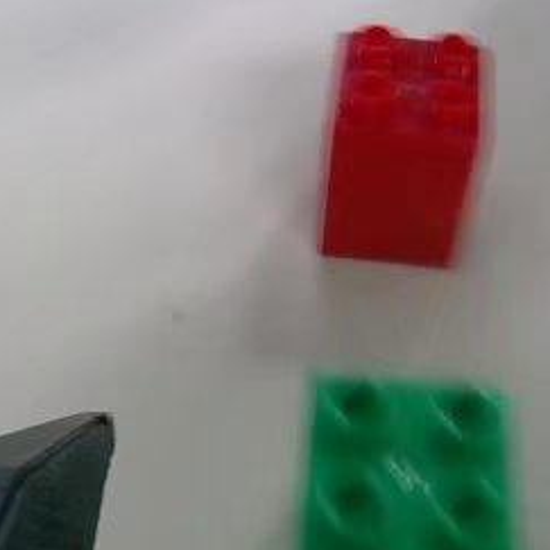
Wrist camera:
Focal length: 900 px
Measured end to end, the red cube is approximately 48 mm.
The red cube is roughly 30 mm across.
